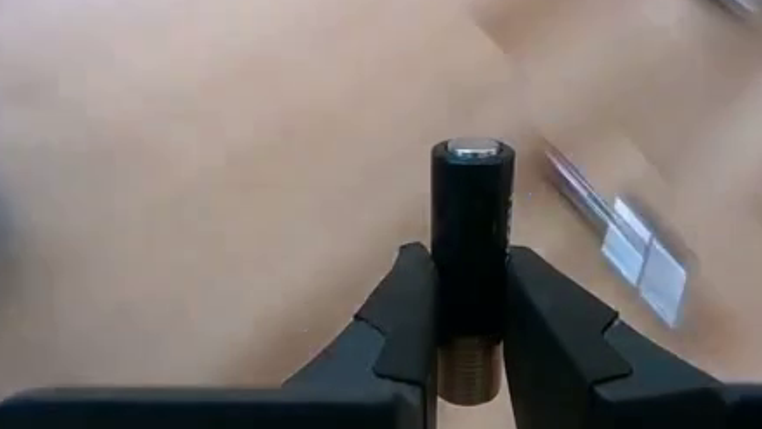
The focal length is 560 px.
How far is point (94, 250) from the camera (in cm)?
25.7
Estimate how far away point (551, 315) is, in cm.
7.6
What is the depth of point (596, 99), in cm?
36.7
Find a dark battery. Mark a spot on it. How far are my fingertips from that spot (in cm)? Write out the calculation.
Where the fingertips would meet: pixel (475, 275), depth: about 11.0 cm
Dark battery: pixel (471, 231), depth: about 9.1 cm
Forward = object depth - fingertip depth = 9.1 - 11.0 = -1.9 cm
Right of the fingertips: about -0.2 cm
Down from the fingertips: about -1.0 cm
Distance = sqrt(forward^2 + right^2 + down^2) = sqrt((-1.9)^2 + (-0.2)^2 + (-1.0)^2) = 2.2 cm
